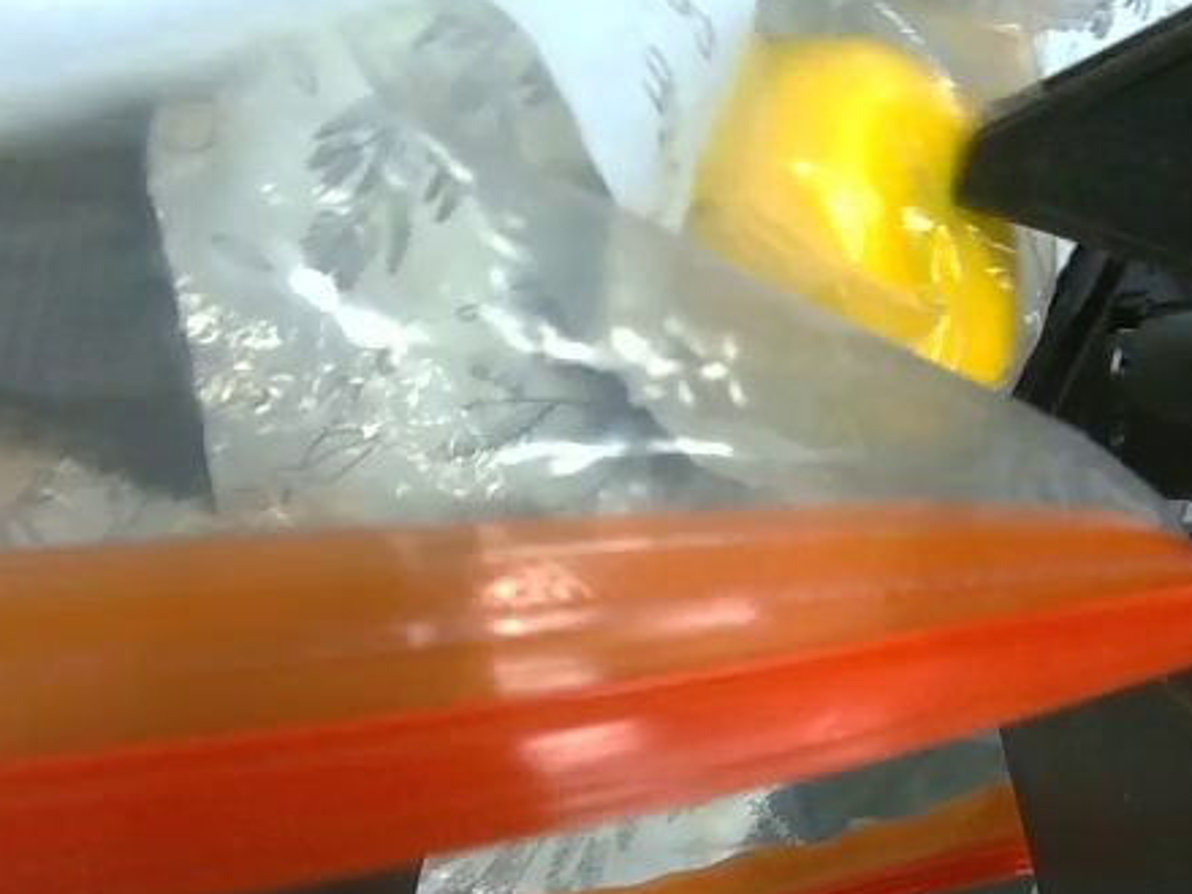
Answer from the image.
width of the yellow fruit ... 5.2 centimeters
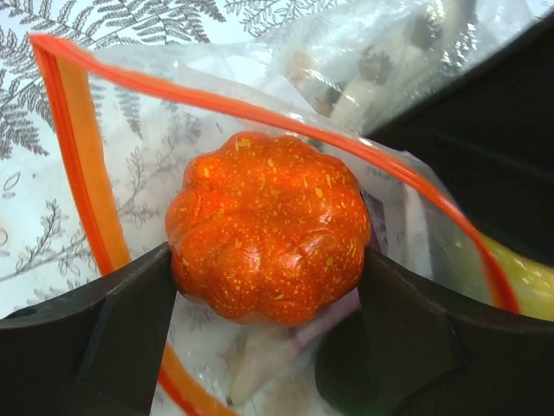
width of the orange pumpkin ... 7.5 centimeters
